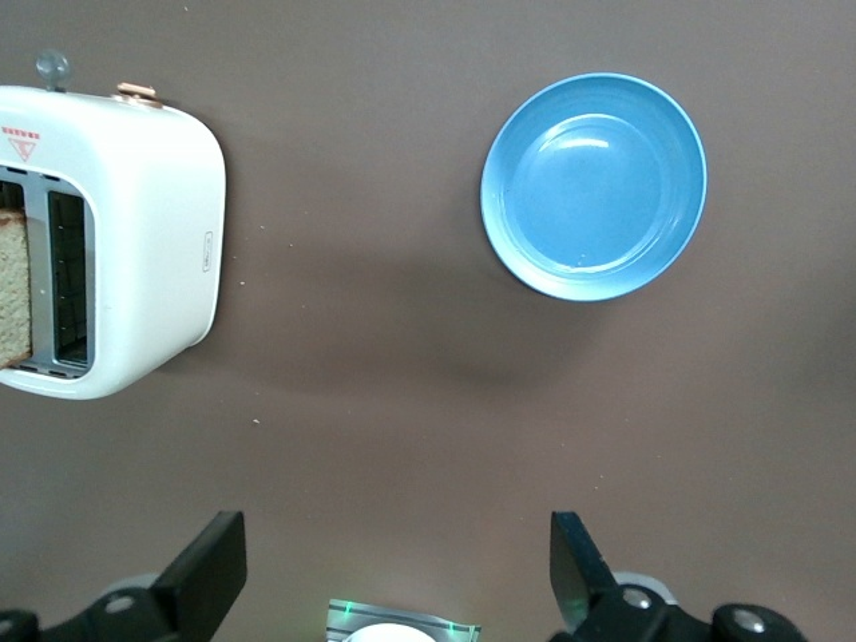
1. Where is the toaster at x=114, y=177 relative to my fingertips, in my own frame? Answer in a sentence.
The toaster is 203 mm left, 146 mm up and 193 mm forward.
2. How do I reposition the tool tip sideways and up or down so it's aimed at the blue plate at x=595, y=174? Tell me briefly.
Roughly 160 mm right and 174 mm up.
3. which way to nudge the arm for the bread slice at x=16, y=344, left or right
Tell me briefly.
My answer: left.
